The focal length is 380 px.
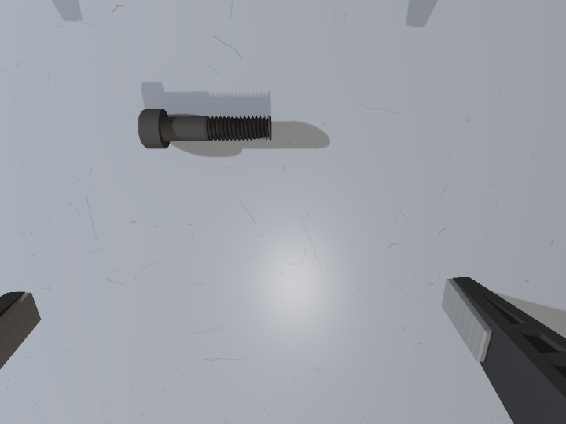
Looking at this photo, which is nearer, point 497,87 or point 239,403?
point 497,87

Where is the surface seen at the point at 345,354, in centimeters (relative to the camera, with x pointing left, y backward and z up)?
(-3.6, -21.8, -8.2)

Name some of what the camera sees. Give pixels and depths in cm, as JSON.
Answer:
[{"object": "bolt", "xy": [197, 128], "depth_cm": 14.7}]

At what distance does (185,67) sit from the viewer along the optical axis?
14.9 centimetres

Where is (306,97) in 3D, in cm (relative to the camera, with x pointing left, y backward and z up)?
(-0.9, -15.4, 4.6)

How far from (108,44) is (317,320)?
162 millimetres

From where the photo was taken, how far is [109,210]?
7.00 inches

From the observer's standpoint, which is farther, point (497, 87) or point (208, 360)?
point (208, 360)

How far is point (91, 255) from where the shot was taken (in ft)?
0.621

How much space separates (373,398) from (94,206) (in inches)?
7.66

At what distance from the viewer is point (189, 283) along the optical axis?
0.644ft

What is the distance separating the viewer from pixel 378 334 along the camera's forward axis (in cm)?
21.1

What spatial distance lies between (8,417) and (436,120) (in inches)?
12.17

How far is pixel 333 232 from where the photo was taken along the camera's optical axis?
0.182m

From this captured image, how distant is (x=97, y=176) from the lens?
6.70 inches

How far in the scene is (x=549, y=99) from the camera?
153mm

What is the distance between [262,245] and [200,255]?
0.102 feet

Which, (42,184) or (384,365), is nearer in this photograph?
(42,184)
